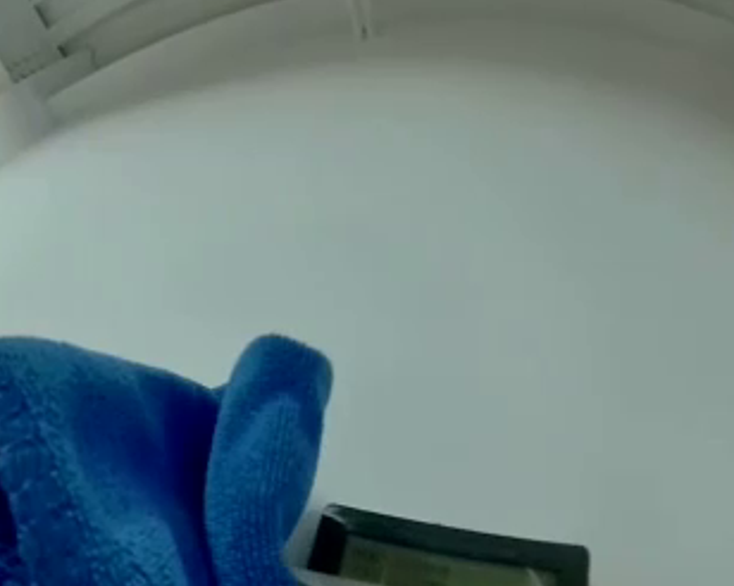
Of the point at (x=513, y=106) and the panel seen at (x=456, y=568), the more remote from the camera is the point at (x=513, y=106).
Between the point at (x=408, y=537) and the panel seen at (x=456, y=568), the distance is 2.4 cm.
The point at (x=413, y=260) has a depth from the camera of 20.1 cm.
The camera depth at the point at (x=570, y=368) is 14.1 cm.
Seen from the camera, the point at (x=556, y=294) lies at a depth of 17.1 cm.
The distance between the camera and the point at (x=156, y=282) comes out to 22.9 cm.
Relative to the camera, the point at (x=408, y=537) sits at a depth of 9.6 cm.
